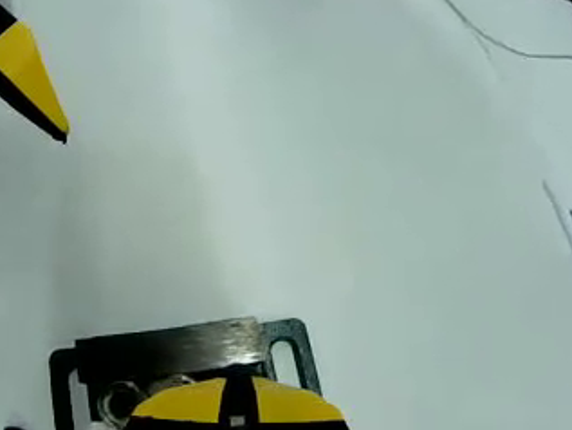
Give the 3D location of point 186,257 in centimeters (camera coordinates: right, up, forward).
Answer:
(-5.5, -2.4, 20.9)

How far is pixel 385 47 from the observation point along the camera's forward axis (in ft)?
1.107

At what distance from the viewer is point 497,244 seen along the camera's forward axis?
0.251 meters

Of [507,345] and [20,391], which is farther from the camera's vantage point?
[507,345]

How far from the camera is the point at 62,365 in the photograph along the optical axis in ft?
0.533

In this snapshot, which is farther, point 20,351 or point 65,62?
point 65,62

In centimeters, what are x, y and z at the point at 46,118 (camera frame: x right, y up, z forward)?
(-8.2, 3.3, 11.0)

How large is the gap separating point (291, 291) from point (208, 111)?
14.0cm

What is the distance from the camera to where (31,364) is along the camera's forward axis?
0.532 ft

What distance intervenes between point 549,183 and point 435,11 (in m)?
0.250

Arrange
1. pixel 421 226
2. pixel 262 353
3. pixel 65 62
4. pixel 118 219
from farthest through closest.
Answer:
pixel 65 62 > pixel 421 226 > pixel 118 219 > pixel 262 353

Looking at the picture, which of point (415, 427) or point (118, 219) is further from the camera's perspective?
point (118, 219)

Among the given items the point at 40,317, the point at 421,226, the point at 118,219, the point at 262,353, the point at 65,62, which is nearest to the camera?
the point at 262,353

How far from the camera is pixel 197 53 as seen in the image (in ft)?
0.957

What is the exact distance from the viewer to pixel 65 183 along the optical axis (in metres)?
0.217

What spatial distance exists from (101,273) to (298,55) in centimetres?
23.5

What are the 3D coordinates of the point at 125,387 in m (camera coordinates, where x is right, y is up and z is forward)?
(-0.060, -0.068, 0.129)

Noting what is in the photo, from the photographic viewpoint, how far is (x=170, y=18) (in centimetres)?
31.3

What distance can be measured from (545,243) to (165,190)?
0.293 m

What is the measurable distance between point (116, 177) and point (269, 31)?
196 mm

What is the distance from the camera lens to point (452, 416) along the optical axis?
18.9cm

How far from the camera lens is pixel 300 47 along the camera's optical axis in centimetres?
31.4

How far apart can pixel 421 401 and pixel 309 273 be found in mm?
102
